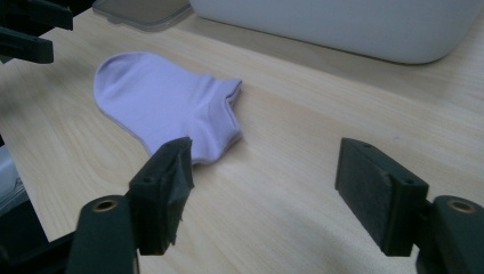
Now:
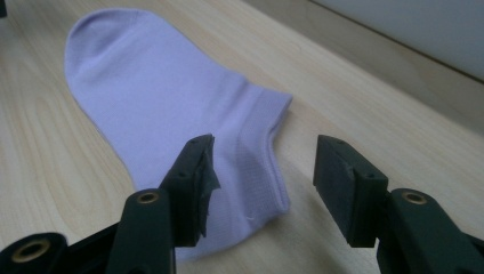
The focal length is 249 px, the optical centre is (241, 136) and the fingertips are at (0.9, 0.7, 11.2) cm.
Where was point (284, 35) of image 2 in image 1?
[238, 52]
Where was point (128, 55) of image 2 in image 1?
[136, 78]
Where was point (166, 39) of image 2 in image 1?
[160, 66]
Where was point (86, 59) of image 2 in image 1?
[107, 87]
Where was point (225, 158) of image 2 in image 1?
[202, 119]
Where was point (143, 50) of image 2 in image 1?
[145, 75]
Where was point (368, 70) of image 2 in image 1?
[292, 61]
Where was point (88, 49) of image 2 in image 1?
[109, 80]
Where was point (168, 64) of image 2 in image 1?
[163, 79]
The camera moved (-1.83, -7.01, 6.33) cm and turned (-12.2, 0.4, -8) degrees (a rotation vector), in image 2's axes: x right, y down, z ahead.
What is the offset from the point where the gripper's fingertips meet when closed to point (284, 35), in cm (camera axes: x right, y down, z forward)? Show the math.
Match in image 1: (238, 52)
Lens distortion: small
With the camera's turn undone = (238, 52) rotated by (12.2, -0.4, 8) degrees = (253, -12)
Parallax in y = -12 − 35 = -47 px
Pixels from centre = -12 − 136 = -148 px
Depth = (focal length × move down − pixels from centre × move ahead) ÷ parallax = (249 × (-7.01) − (-148) × 6.33) ÷ (-47) = (-1745.49 − (-936.84)) ÷ (-47) = -808.65 ÷ (-47) = 17.2 cm
Right of the camera = (x − centre x) × depth ÷ focal length = (284 − 241) × 17.2 ÷ 249 = 3.0 cm
Down from the camera = (y − centre y) × depth ÷ focal length = (35 − 136) × 17.2 ÷ 249 = -7.0 cm
From the fingertips = (right, down, depth) − fingertips = (3.0, -7.0, 17.2) − (0.9, 0.7, 11.2) = (2.1, -7.7, 6.0) cm
Between the fingers? no
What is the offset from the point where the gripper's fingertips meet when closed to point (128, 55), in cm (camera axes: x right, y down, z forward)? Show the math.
Match in image 1: (136, 78)
Lens distortion: small
With the camera's turn undone = (136, 78) rotated by (12.2, -0.4, 8) degrees = (139, 2)
Parallax in y = 2 − 55 = -53 px
Pixels from centre = 2 − 136 = -134 px
Depth = (focal length × move down − pixels from centre × move ahead) ÷ parallax = (249 × (-7.01) − (-134) × 6.33) ÷ (-53) = (-1745.49 − (-848.22)) ÷ (-53) = -897.27 ÷ (-53) = 16.9 cm
Right of the camera = (x − centre x) × depth ÷ focal length = (128 − 241) × 16.9 ÷ 249 = -7.7 cm
Down from the camera = (y − centre y) × depth ÷ focal length = (55 − 136) × 16.9 ÷ 249 = -5.5 cm
From the fingertips = (right, down, depth) − fingertips = (-7.7, -5.5, 16.9) − (0.9, 0.7, 11.2) = (-8.6, -6.2, 5.7) cm
Between the fingers? no
